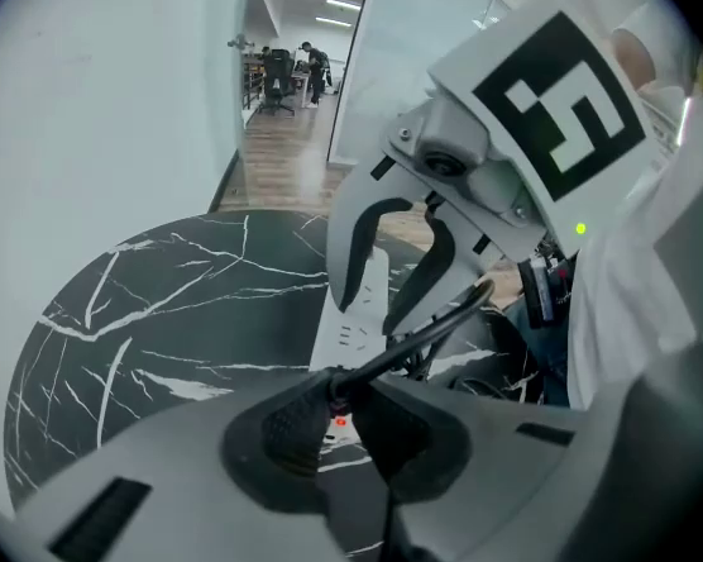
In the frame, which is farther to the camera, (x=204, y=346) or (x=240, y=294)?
(x=240, y=294)

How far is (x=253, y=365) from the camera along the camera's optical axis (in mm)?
137

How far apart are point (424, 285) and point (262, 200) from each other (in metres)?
1.496

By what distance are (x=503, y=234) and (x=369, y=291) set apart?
112mm

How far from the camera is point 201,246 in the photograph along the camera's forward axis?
0.180 m

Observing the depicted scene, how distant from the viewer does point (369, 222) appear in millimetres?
112

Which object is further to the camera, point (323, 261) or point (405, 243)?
point (405, 243)

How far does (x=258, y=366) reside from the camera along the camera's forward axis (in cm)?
13.8

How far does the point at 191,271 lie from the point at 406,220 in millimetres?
1818

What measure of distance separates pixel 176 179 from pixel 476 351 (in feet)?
3.544

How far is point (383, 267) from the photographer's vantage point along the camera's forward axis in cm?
19.7

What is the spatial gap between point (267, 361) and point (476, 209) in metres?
0.178

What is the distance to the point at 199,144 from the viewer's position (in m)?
0.696

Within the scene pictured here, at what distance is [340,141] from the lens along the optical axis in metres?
1.637

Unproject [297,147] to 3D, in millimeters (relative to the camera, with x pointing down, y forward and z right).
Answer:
(-1557, 1896, -602)

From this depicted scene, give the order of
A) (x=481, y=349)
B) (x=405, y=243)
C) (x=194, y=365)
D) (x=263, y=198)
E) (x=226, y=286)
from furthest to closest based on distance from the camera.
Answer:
(x=263, y=198) > (x=405, y=243) > (x=481, y=349) > (x=226, y=286) > (x=194, y=365)

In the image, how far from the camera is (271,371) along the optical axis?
13.9 centimetres

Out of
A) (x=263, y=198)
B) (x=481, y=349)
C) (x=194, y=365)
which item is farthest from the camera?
(x=263, y=198)

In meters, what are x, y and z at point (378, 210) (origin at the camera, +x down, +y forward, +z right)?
(-0.040, 0.105, 0.016)

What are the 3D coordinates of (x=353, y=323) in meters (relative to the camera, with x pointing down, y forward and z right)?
(0.033, 0.147, 0.002)

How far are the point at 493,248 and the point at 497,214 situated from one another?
0.071 ft

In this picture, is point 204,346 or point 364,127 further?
point 364,127

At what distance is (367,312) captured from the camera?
0.516ft
